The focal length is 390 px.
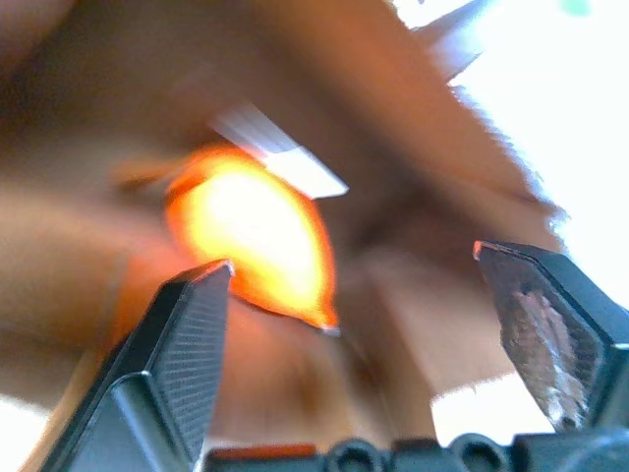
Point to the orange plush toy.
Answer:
[257, 233]

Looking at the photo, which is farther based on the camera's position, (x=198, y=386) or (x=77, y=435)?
(x=198, y=386)

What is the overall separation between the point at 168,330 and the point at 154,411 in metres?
0.013

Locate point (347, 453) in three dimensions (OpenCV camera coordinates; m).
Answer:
(0.006, 0.035, 0.063)

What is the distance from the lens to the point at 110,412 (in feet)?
0.195

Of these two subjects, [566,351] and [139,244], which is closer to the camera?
[566,351]

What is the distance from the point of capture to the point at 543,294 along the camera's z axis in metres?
0.074

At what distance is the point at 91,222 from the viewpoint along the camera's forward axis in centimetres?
13.5

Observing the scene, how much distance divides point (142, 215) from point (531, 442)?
0.135 m

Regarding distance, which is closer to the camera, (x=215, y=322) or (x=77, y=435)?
(x=77, y=435)

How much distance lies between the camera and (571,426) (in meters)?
0.067

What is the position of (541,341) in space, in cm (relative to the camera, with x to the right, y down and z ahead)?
(4.6, 2.1, 7.6)

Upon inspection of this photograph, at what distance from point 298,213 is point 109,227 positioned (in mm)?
68

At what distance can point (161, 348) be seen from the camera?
6.6cm

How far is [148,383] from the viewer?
0.062 metres

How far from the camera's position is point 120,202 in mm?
143

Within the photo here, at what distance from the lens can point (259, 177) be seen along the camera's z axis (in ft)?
0.509
